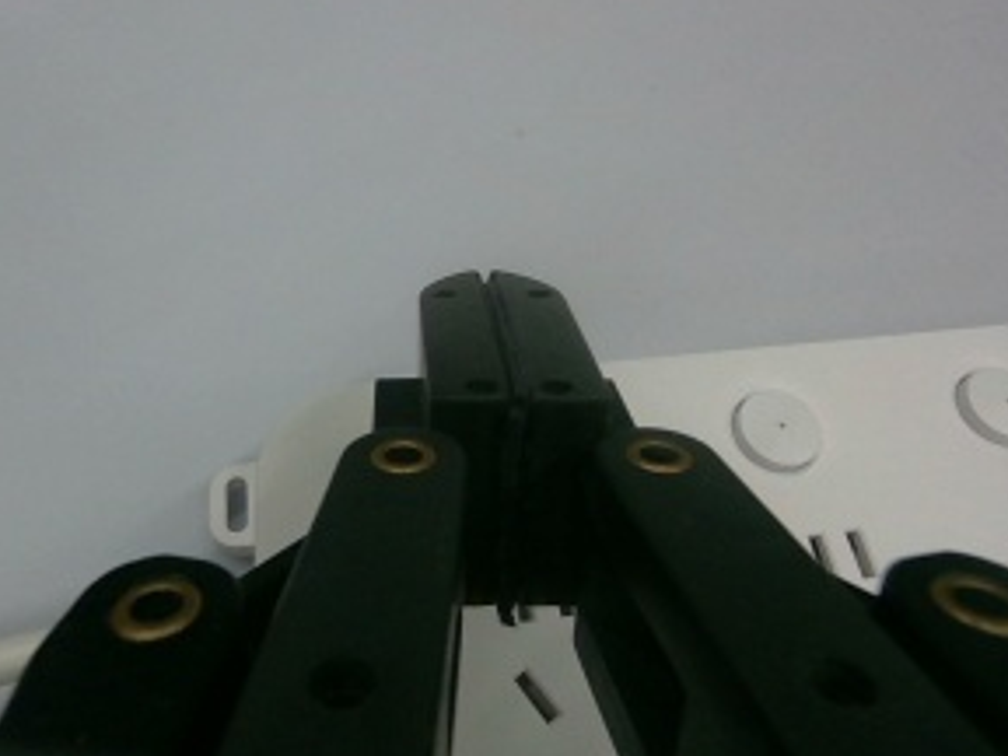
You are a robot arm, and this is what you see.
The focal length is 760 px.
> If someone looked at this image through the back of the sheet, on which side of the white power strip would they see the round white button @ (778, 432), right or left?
Right
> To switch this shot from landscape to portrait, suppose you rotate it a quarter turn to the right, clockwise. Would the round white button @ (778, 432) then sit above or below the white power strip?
Above
